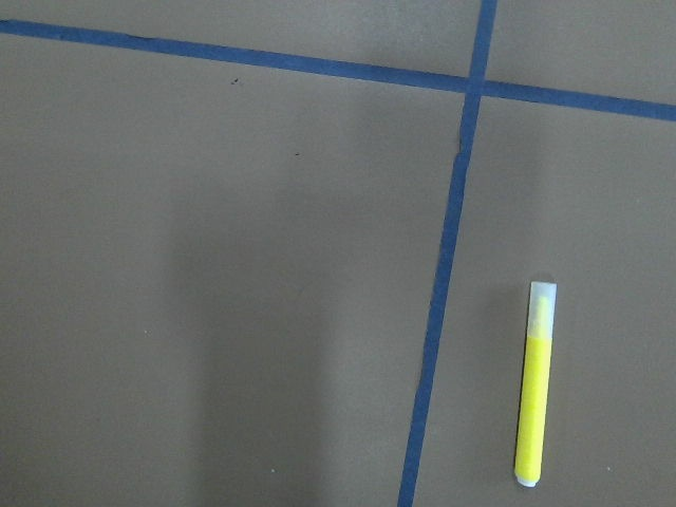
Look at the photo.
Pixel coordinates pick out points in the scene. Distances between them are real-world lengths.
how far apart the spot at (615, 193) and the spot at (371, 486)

0.254 meters

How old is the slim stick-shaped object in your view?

Can't tell from the photo.

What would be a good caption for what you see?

A slim yellow stick with a pale end lies on a grey surface marked with crossing blue lines.

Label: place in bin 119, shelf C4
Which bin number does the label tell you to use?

Bin 119

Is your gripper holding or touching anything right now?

No gripper is visible in the photo, and nothing is seen being held or touched.

